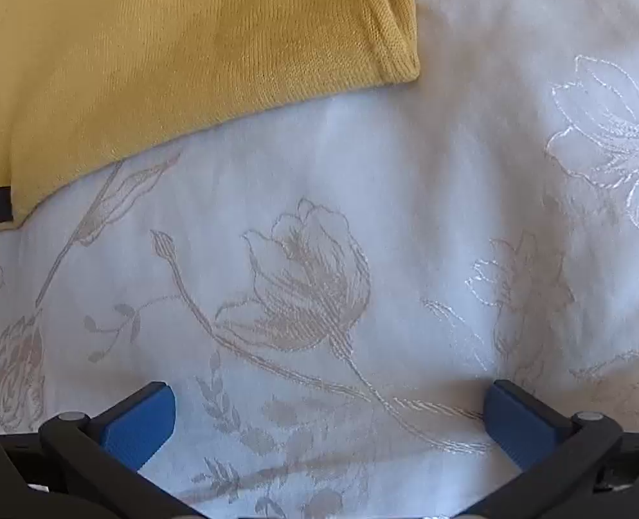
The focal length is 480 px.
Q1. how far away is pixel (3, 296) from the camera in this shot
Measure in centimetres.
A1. Roughly 18.2 centimetres

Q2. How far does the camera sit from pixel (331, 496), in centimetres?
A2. Roughly 12.6 centimetres

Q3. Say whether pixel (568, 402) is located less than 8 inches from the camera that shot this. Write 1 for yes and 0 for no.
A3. 1

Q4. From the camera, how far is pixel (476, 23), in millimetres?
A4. Roughly 139 millimetres

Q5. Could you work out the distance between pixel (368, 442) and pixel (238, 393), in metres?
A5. Roughly 0.042 metres

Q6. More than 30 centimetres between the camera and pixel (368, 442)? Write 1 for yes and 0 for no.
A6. 0

